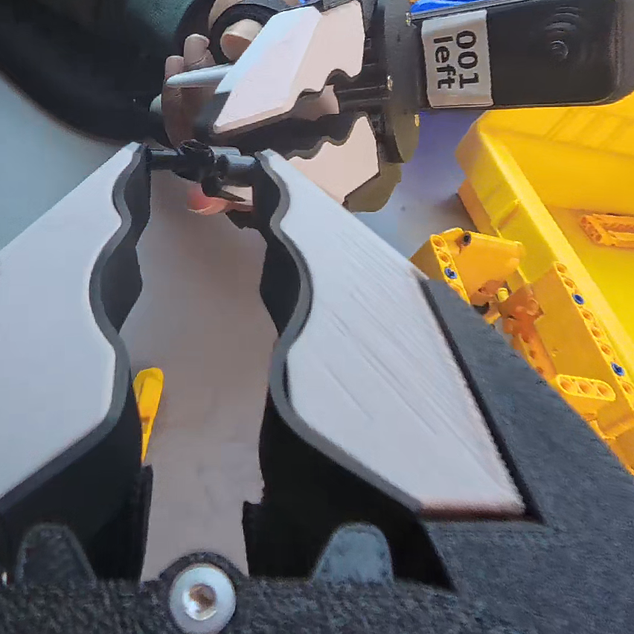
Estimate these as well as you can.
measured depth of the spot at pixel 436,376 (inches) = 3.3
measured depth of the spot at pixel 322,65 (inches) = 7.0
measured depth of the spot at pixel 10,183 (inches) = 10.1
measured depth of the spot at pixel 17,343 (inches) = 3.1
